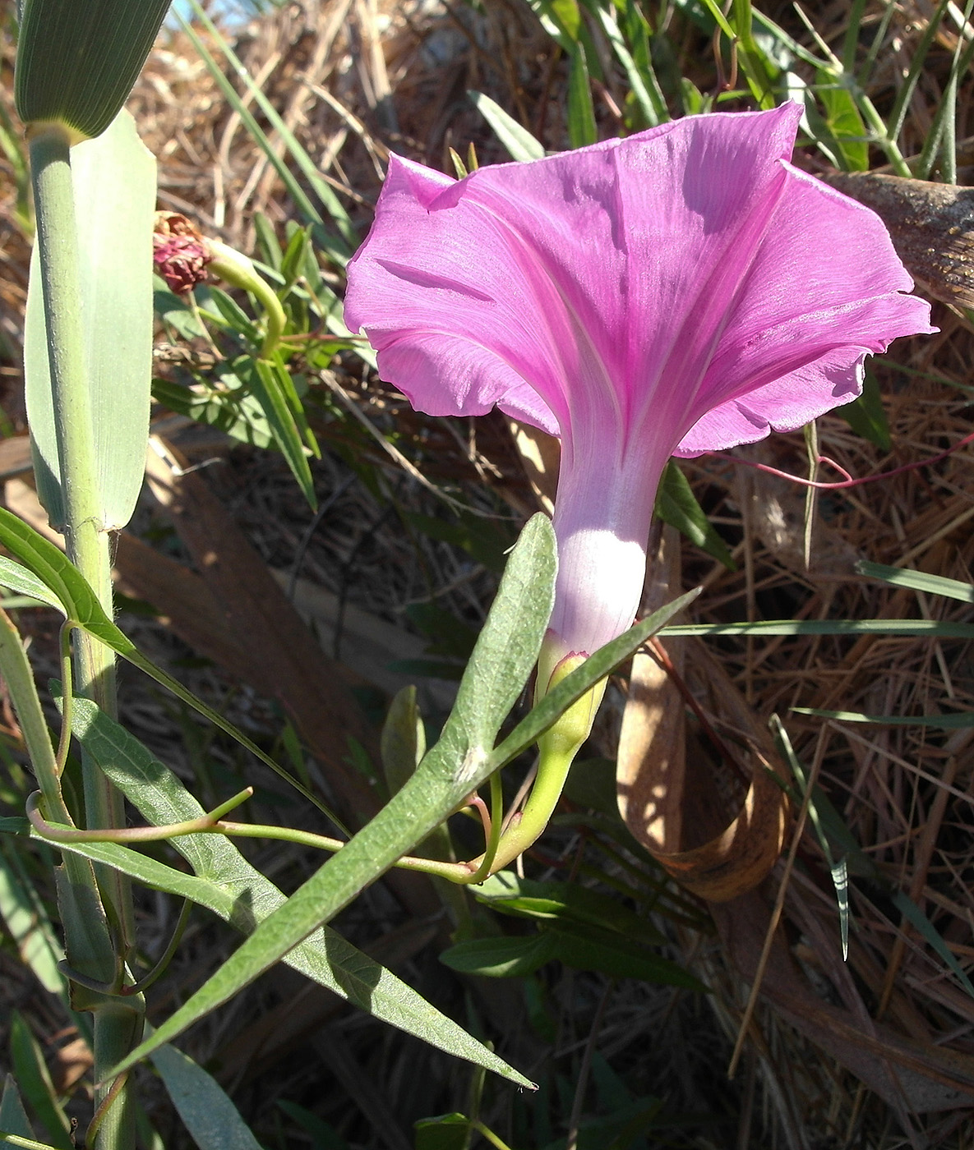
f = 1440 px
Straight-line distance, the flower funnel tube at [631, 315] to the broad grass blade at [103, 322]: 7.3 cm.
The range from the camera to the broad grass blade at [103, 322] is 19.5 cm.
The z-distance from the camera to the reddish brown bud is 21.9 cm.
